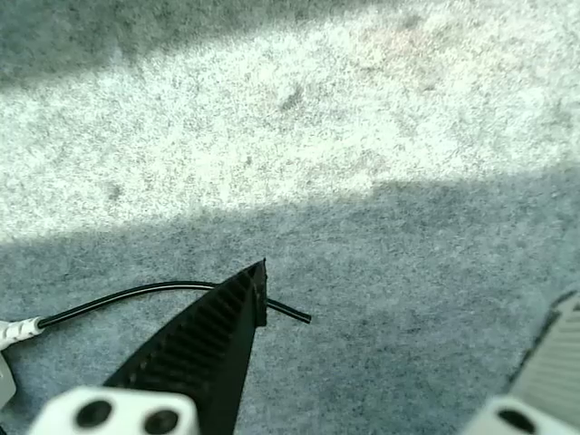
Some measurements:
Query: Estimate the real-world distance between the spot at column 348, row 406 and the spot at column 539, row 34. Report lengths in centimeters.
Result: Roughly 18.7cm
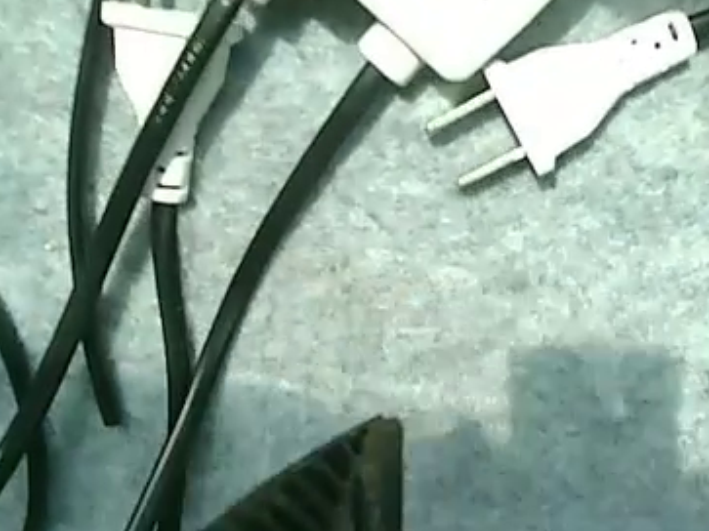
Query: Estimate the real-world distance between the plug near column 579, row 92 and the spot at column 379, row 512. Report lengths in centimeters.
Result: Roughly 9.3cm
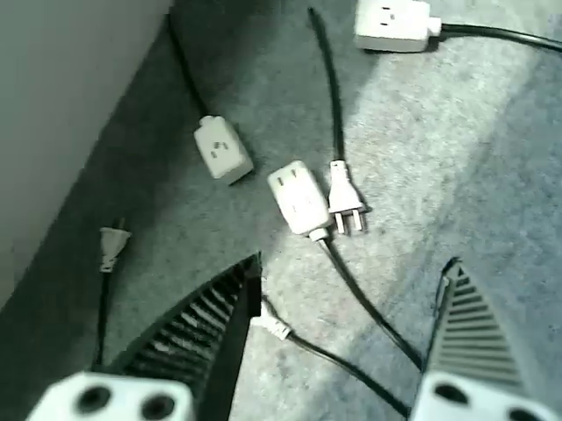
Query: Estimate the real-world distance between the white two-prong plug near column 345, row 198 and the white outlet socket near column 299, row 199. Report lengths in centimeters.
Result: Roughly 3.2cm
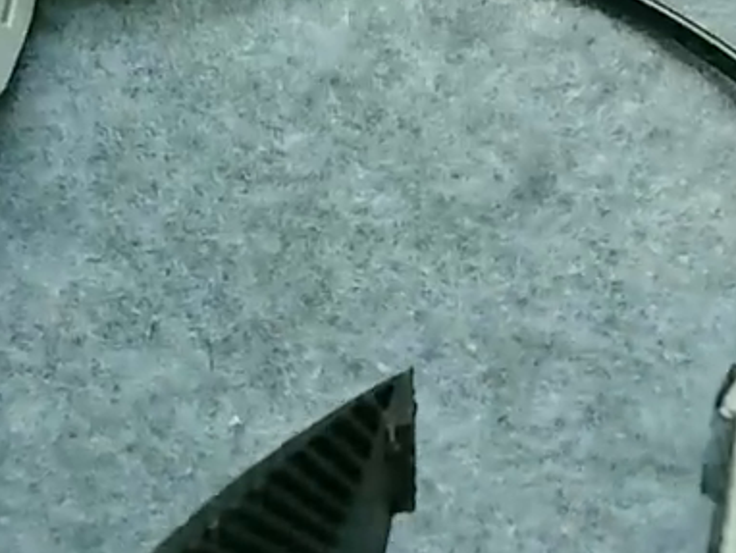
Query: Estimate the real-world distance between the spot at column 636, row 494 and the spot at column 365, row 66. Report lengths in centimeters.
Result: Roughly 9.4cm
